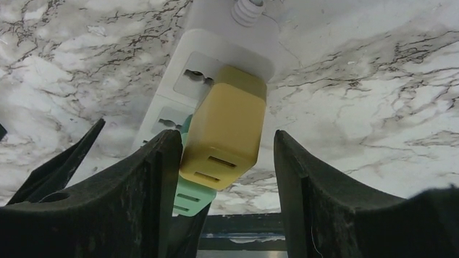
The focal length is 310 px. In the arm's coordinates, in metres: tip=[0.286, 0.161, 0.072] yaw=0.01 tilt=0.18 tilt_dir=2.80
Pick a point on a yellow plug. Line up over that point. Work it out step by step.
Yellow plug: at (221, 150)
Going straight down, the gripper lands at: (226, 137)
Gap right in the picture ≈ 0.001 m
Gap up in the picture ≈ 0.013 m, ignoring height (the point only appears below the landing spot because of the viewpoint)
Picture right, in the arm's axes = (cos(yaw), sin(yaw)) = (cos(0.01), sin(0.01)) = (1.000, 0.010)
Picture up, in the arm's axes = (-sin(yaw), cos(yaw)) = (-0.010, 1.000)
Move = gap right · picture right + gap up · picture up = 0.001 · (1.000, 0.010) + 0.013 · (-0.010, 1.000) = (0.001, 0.013) m
Goal = tip + move = (0.286, 0.161) + (0.001, 0.013) = (0.287, 0.174) m
Distance to move = √(0.001² + 0.013²) = 0.013 m
Lined up before the move (within 0.02 m)? 0.013 < 0.02, so yes
